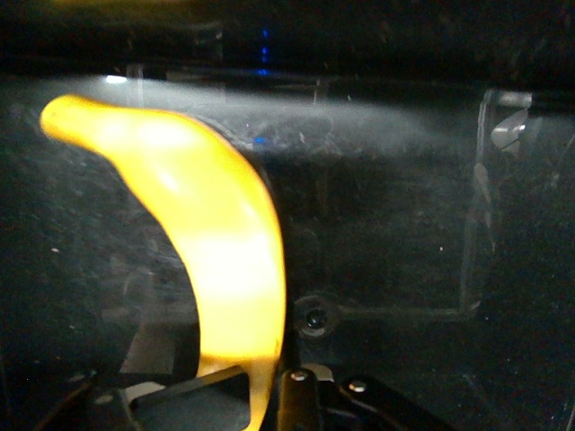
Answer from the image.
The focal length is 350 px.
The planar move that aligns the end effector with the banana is 2.2cm left and 7.8cm up.
